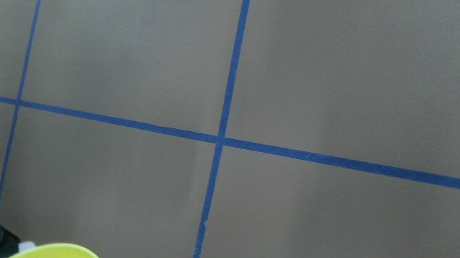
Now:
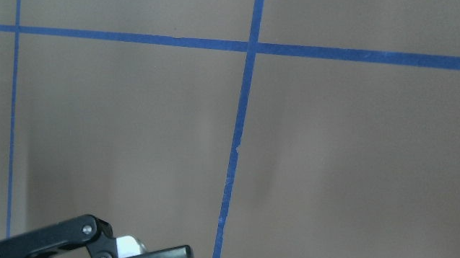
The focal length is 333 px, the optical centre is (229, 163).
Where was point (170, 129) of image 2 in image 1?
[148, 202]
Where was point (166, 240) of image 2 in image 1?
out of view
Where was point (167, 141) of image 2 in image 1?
[144, 212]
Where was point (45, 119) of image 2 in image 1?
[33, 184]
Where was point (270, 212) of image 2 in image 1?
out of view
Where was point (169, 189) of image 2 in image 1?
[143, 255]
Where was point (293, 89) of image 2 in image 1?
[252, 177]
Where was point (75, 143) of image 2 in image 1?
[59, 208]
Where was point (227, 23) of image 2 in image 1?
[201, 119]
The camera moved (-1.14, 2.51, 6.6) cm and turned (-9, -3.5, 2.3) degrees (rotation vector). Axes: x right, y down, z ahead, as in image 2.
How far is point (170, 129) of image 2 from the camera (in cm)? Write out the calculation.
In image 1: (148, 202)
Lens distortion: small
Without the rotation = (148, 202) rotated by (9, 3.5, -2.3) degrees = (170, 152)
Parallax in y = 152 - 129 = 23 px
Pixels from centre = 152 - 163 = -11 px
Depth = (focal length * move down - pixels from centre * move ahead) / parallax = (333 * 2.51 - (-11) * 6.6) / 23 = (835.83 - (-72.6)) / 23 = 908.43 / 23 = 39.5 cm
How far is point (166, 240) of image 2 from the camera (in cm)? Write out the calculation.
In image 1: out of view, so can't triangulate
Depth: about 41.1 cm
